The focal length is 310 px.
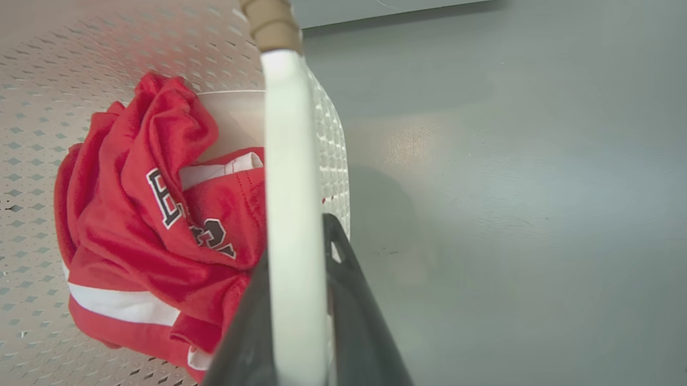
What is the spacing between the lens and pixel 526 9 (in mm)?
378

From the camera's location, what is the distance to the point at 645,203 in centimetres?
31.5

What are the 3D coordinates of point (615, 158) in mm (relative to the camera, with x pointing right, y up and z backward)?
(267, 34, -314)

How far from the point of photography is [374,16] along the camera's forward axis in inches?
14.96

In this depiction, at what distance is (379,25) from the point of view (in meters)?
0.41

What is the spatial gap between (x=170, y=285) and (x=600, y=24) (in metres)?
0.50

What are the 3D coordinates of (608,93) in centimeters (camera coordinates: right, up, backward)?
(27.9, 10.4, -33.4)

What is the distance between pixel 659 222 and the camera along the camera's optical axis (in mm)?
319

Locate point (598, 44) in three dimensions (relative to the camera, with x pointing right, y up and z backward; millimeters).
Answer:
(294, 172, -363)

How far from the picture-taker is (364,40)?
0.40 metres

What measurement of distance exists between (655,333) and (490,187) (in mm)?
196

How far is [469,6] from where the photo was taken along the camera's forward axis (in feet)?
1.26

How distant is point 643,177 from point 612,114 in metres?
0.07

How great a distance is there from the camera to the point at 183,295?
0.480 ft

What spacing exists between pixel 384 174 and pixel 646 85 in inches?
12.35

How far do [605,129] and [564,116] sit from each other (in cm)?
4.4

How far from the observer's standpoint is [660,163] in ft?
1.09

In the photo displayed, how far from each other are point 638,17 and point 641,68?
61 mm
